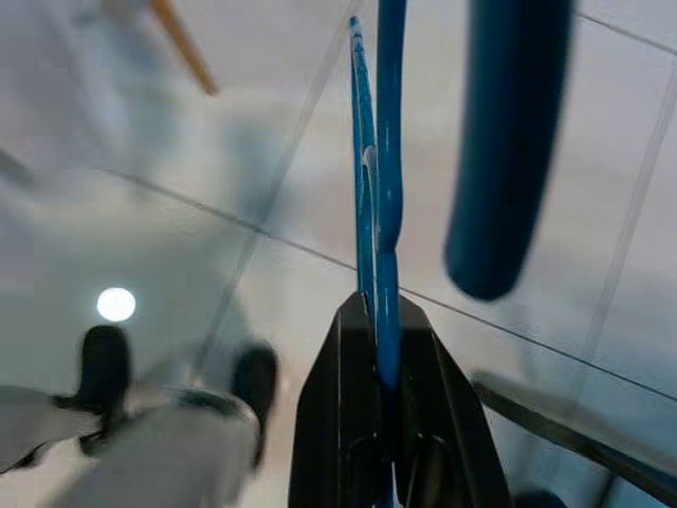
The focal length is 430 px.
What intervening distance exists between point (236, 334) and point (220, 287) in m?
0.08

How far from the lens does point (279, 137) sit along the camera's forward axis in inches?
28.79

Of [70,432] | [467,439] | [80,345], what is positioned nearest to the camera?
[467,439]

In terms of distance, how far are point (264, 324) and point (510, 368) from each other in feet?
1.32

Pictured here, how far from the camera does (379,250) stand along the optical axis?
3.04 inches

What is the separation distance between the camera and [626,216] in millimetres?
745

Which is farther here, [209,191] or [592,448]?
[209,191]

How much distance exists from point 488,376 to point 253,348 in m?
0.38

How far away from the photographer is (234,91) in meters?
0.74

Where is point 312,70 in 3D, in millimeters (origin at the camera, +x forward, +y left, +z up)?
(717, 47, 298)

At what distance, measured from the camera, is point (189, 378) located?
2.189ft

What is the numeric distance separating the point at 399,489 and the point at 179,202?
687mm

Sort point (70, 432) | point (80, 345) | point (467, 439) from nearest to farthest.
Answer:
point (467, 439) < point (70, 432) < point (80, 345)

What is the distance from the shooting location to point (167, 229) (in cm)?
69.7

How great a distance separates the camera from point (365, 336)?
0.08m

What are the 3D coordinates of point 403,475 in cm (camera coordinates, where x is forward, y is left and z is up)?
(6.8, -1.0, -3.6)

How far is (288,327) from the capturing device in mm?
685

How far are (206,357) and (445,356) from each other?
2.128ft

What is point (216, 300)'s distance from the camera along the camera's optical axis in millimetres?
682

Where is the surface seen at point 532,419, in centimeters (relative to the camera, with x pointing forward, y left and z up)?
(56.0, -25.2, -22.6)

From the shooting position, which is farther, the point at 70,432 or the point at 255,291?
the point at 255,291

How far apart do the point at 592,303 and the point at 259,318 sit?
558mm

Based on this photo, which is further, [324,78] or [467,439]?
[324,78]
